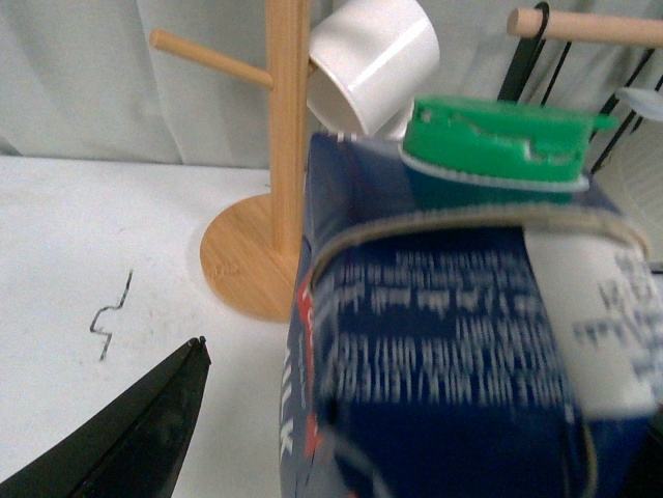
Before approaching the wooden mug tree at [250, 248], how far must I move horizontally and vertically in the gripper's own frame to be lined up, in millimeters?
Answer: Move 68 mm left and 78 mm down.
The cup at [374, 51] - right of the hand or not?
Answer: yes
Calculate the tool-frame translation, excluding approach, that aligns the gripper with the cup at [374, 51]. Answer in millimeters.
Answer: Move the gripper 13 mm right and 54 mm up.
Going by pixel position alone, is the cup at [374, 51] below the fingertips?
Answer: No.
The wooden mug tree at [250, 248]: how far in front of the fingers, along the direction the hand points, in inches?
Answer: 7.4 in in the pointing direction.
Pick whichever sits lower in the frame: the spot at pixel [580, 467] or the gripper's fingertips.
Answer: In the frame, the spot at pixel [580, 467] appears lower than the gripper's fingertips.
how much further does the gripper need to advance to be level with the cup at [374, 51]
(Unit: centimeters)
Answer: The cup at [374, 51]: 15.8 cm.
